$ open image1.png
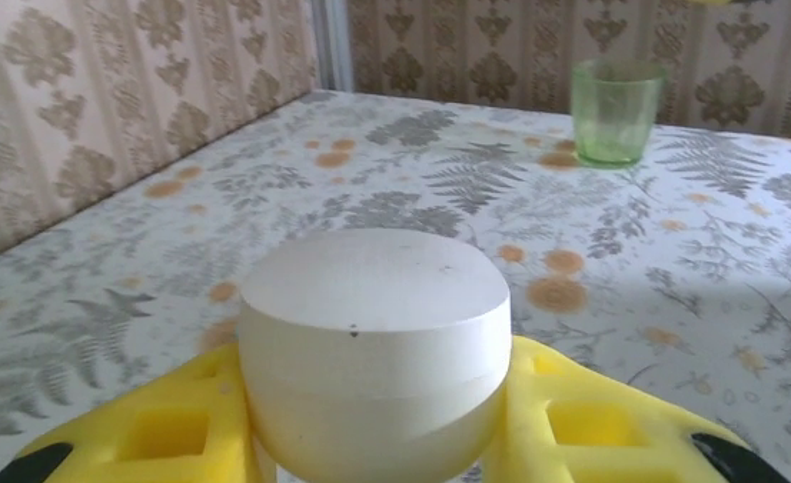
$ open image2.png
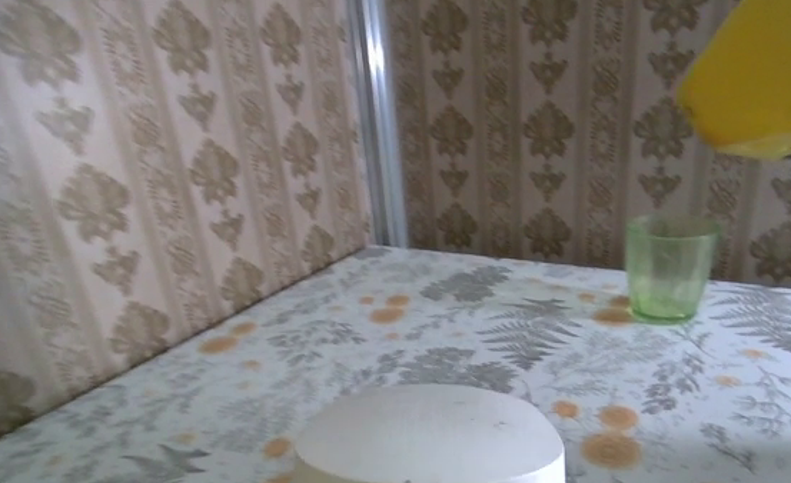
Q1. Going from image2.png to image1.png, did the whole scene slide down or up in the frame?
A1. Up.

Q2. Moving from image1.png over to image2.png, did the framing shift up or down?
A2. Up.

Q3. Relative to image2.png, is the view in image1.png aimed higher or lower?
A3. Lower.

